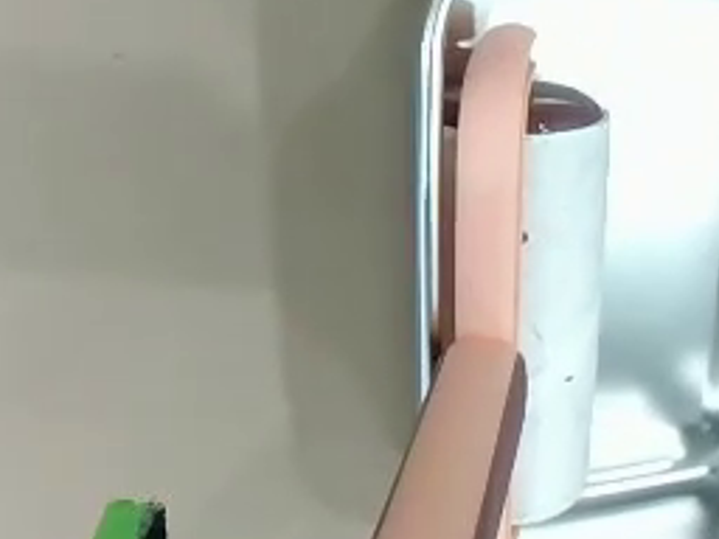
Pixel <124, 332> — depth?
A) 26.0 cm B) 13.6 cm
A
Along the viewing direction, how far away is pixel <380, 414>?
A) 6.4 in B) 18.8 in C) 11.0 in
C
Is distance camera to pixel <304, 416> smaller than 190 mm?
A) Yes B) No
B
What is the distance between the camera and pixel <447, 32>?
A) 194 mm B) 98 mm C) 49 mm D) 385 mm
A
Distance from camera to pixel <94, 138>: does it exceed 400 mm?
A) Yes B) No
B
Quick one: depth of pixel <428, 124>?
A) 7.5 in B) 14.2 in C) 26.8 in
A
